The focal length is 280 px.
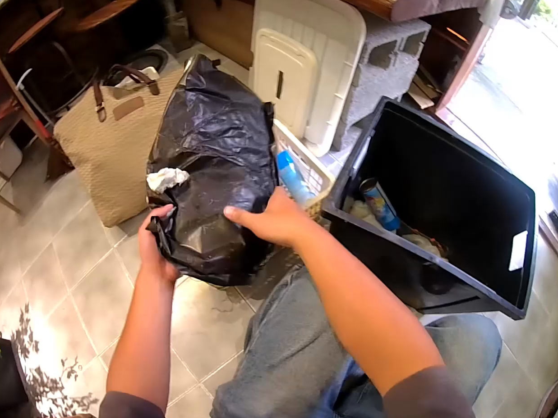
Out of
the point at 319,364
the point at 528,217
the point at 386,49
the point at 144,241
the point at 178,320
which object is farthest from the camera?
the point at 178,320

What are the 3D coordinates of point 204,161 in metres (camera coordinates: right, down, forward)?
(-0.126, -0.082, 0.459)

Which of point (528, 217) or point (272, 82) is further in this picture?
point (272, 82)

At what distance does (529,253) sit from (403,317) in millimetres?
450

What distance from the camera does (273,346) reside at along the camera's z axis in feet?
1.12

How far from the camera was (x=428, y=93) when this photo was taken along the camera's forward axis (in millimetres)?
1053

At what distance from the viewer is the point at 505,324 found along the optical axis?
0.68 meters

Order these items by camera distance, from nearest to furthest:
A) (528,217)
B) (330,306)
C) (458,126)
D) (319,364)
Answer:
(330,306) → (319,364) → (528,217) → (458,126)

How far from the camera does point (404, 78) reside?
879 mm

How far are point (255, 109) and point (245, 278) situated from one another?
349 millimetres

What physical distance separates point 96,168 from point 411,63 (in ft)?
3.79

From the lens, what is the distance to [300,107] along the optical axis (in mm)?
942

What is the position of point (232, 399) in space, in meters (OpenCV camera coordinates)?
(-0.075, 0.282, 0.341)

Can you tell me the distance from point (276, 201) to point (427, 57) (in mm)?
1129

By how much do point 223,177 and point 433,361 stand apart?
0.42m

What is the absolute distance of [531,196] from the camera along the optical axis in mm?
468

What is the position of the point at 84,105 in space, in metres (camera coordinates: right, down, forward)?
(-0.712, -0.397, 0.780)

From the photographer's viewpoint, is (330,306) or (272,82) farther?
(272,82)

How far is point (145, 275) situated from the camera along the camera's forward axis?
0.39m

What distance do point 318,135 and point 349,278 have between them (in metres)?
0.75

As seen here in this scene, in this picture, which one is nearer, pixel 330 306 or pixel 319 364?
pixel 330 306

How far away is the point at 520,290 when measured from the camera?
399mm

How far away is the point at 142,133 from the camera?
2.642 ft
